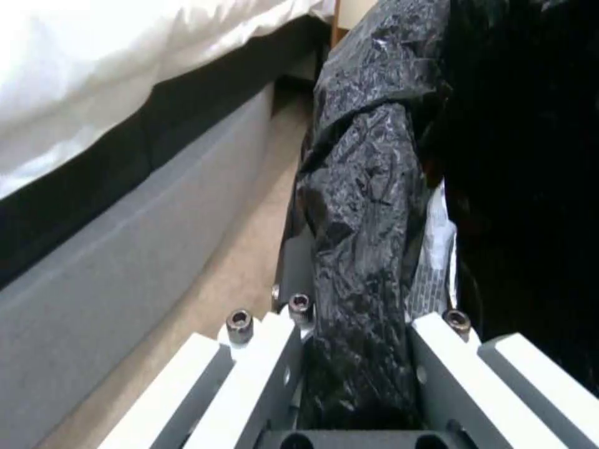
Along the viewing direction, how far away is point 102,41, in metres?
0.275 m
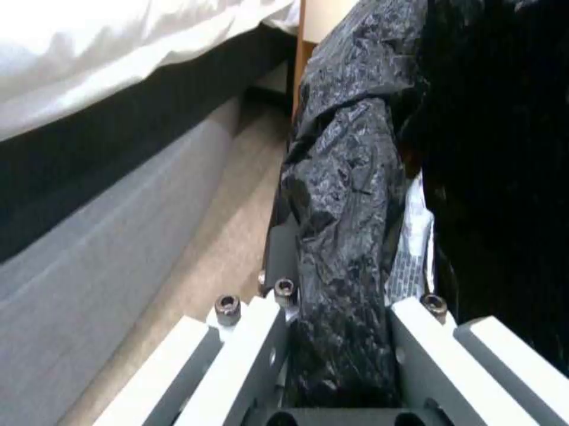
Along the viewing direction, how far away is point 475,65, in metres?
0.157 m
